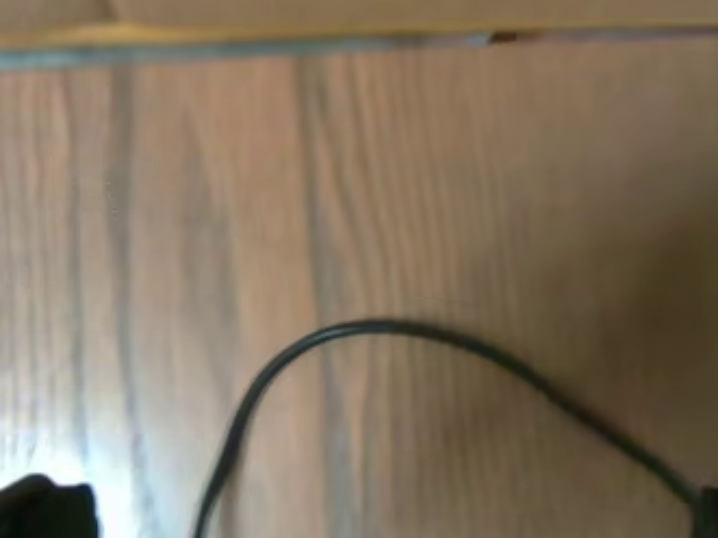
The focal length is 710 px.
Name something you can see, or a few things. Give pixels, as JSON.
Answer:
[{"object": "black cable", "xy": [341, 330]}]

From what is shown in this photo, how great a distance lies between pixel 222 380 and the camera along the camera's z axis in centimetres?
25.2

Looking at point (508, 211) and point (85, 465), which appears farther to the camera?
point (508, 211)

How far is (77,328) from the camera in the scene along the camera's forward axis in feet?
0.827

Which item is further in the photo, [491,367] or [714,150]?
[714,150]

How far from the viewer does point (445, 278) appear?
26.5cm

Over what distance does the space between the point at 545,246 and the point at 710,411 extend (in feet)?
0.293

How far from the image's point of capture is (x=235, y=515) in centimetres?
24.3

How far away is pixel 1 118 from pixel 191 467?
0.145 metres

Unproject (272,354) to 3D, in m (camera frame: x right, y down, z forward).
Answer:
(-0.031, 0.031, 0.255)

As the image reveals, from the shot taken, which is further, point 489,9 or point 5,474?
point 489,9

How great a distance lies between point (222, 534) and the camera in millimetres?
242

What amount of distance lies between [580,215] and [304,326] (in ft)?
0.381

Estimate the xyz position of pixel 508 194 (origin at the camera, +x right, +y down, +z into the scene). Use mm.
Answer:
(59, -29, 274)

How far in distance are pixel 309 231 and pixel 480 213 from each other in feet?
0.217

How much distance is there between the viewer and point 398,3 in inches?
10.21

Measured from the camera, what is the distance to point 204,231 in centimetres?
26.2

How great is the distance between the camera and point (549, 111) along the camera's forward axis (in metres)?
0.282
